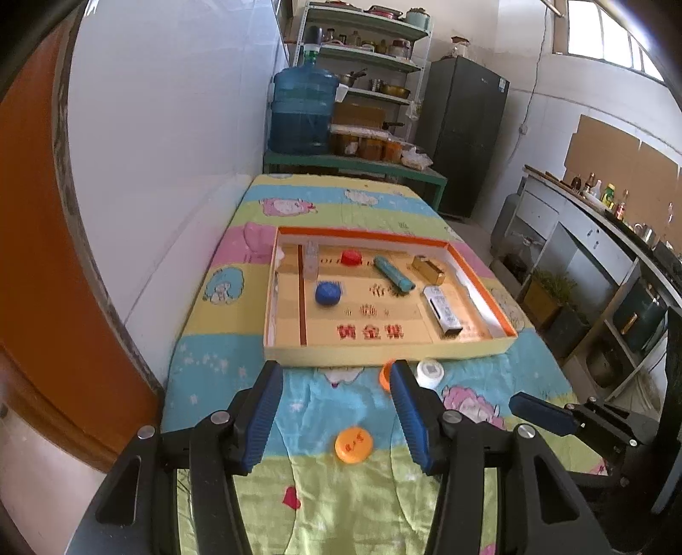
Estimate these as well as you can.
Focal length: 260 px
Which is further off, the teal tube near (394, 273) or the blue cap near (327, 293)?
A: the blue cap B: the teal tube
Answer: B
Looking at this photo, is the flat orange cap near (354, 444) or the shallow orange-rimmed cardboard tray near (383, 355) farther from where the picture was taken?
A: the flat orange cap B: the shallow orange-rimmed cardboard tray
Answer: B
Is the white box near (443, 309) nearer than 200 millimetres to the camera or not?
A: No B: Yes
Answer: A
What's the range from the camera to the red cap near (351, 258)?
A: 381 millimetres B: 780 millimetres
Answer: A
Please tell me whether the dark fridge near (462, 132) or the gold box near (427, 270) is farther from the camera.
A: the dark fridge B: the gold box
Answer: A
How far is the teal tube near (394, 273) located from the dark fridge near (462, 132)?
A: 2055 millimetres B: 1094 millimetres
Answer: A
